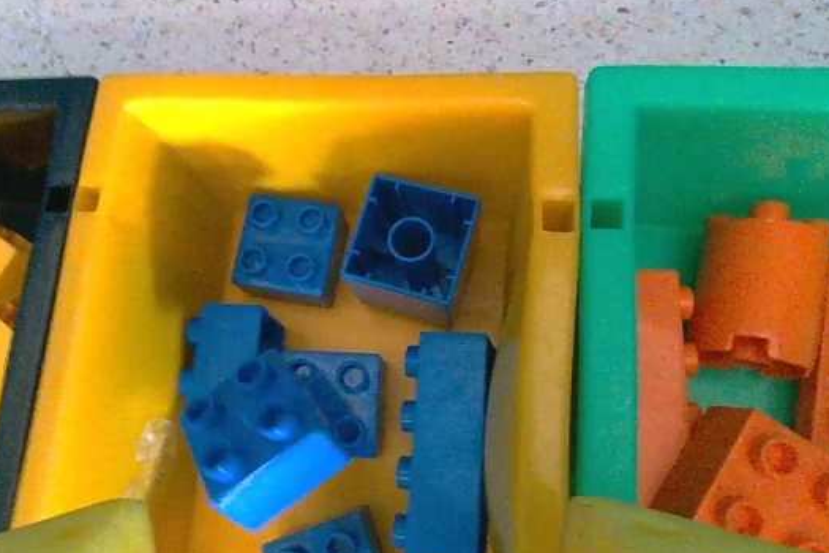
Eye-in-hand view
1. pick one, left or right: which side of the orange brick @ (665, 302) is the yellow bin @ (180, 150) on in the picture?
A) left
B) right
A)
2. To drag the yellow bin @ (180, 150) across to the orange brick @ (665, 302), does it go up or down in the image?
A) down
B) up
A)
